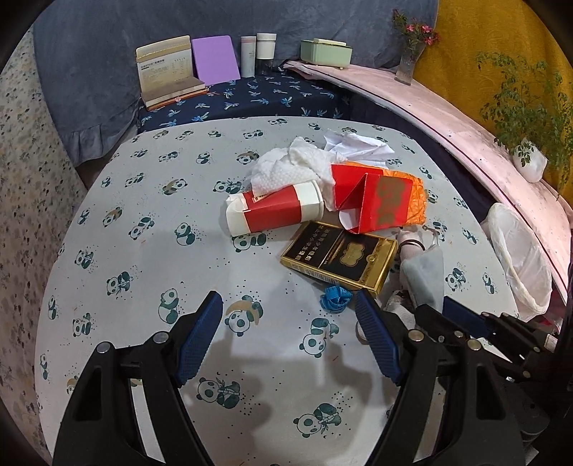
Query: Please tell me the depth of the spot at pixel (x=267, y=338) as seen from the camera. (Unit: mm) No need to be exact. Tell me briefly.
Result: Around 167 mm.
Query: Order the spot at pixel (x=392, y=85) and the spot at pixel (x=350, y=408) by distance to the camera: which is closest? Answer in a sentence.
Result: The nearer one is the spot at pixel (x=350, y=408).
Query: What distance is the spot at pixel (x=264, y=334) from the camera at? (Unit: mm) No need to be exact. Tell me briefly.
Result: 169 mm.
